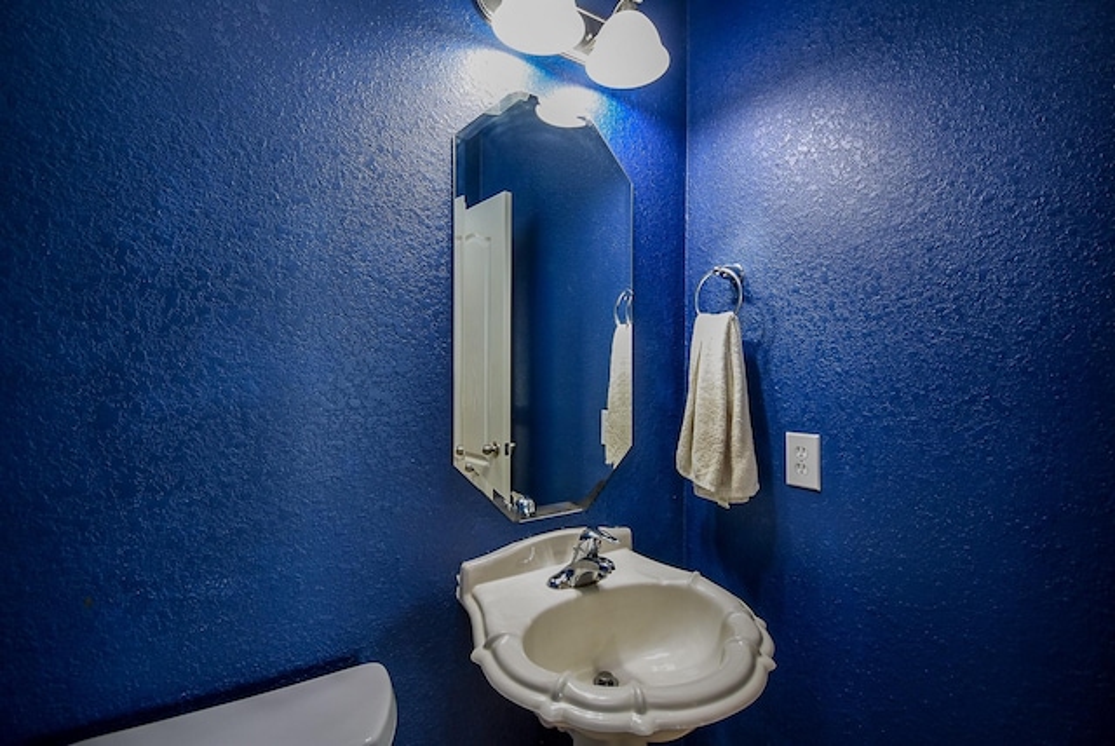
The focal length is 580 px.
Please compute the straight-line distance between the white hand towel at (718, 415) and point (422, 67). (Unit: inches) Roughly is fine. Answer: Roughly 33 in
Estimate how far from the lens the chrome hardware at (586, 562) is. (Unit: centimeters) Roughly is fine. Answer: Roughly 104 cm
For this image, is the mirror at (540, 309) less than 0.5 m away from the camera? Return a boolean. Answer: False
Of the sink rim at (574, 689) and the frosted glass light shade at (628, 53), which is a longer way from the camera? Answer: The frosted glass light shade
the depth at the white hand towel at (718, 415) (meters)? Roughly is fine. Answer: Roughly 1.15 m
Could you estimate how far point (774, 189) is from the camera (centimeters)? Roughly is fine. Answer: Roughly 116 cm
